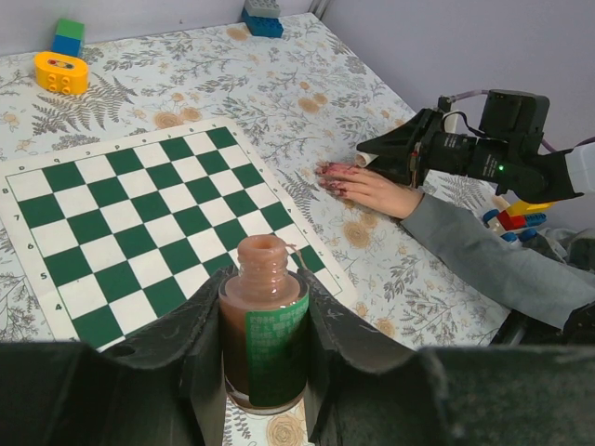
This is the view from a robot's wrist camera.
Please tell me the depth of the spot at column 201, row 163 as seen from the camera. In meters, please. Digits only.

0.540

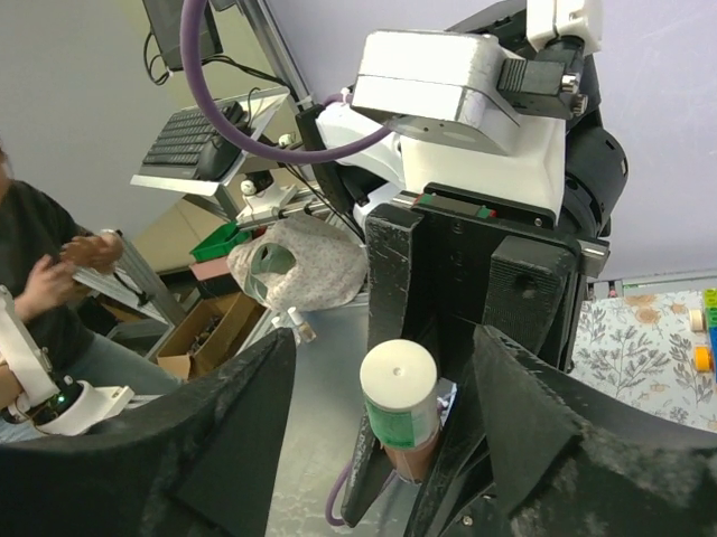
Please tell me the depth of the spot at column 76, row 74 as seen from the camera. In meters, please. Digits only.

2.018

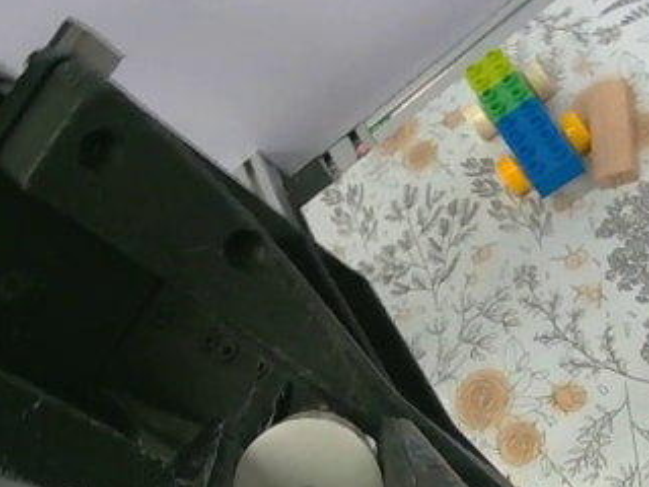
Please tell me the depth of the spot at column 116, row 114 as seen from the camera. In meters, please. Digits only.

0.148

